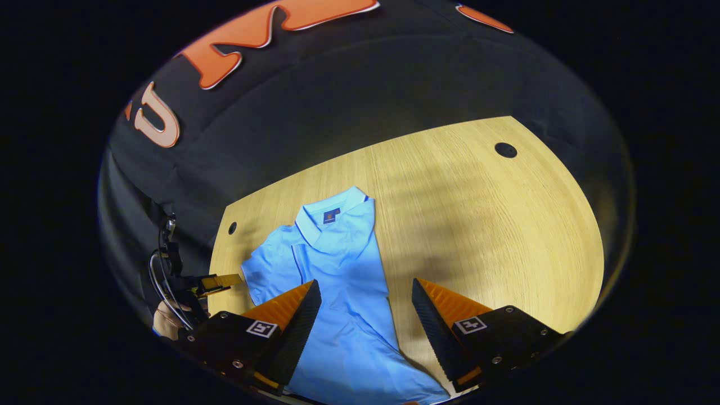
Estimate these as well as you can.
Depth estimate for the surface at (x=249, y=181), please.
around 53.9 centimetres
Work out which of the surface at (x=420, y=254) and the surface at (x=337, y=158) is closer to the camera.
the surface at (x=420, y=254)
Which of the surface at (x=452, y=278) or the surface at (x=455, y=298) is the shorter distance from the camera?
the surface at (x=455, y=298)
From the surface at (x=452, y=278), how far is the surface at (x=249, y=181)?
around 65.0 centimetres
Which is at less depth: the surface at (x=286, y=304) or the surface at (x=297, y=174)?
the surface at (x=286, y=304)
